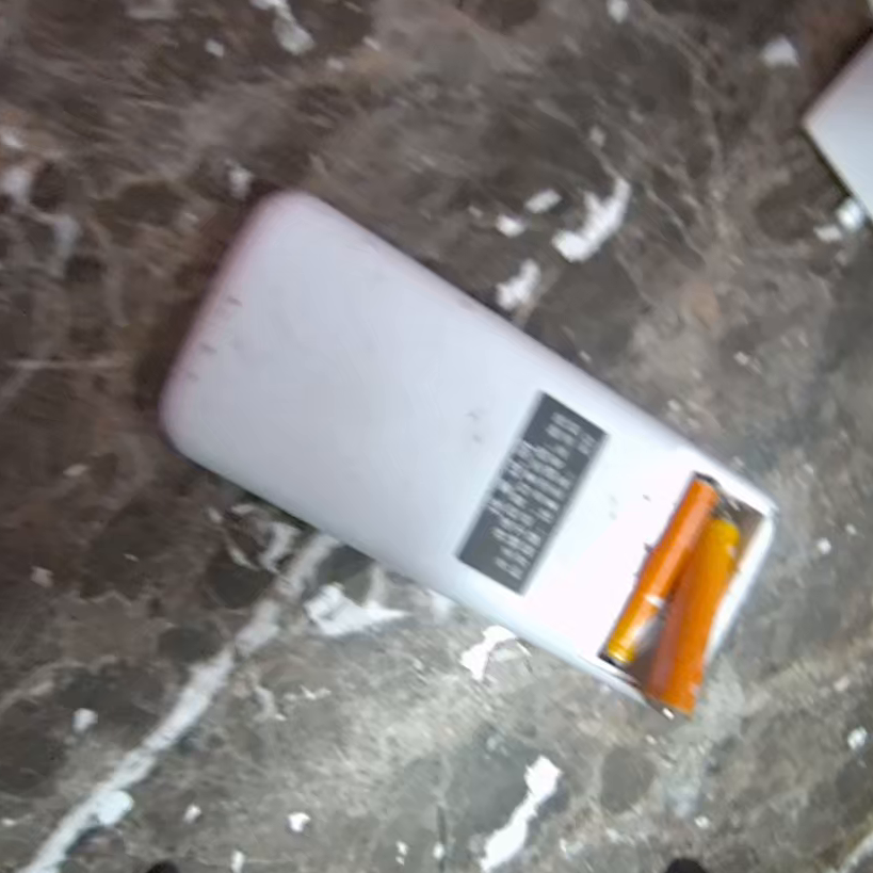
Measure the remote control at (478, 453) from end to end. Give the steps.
Actual span ≈ 13.4 cm
Opposite edges: (202, 301), (745, 600)
Span in pixels = √((745 - 202)² + (600 - 301)²) = 620 px
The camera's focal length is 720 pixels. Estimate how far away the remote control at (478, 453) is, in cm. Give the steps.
Distance = focal length · actual span / span in pixels = 720 · 13.4 / 620 = 15.6 cm
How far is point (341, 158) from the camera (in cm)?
15.3
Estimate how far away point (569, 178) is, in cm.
16.2
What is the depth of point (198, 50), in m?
0.145
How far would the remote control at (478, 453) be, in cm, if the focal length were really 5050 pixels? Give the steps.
Distance = focal length · actual span / span in pixels = 5050 · 13.4 / 620 = 109.1 cm
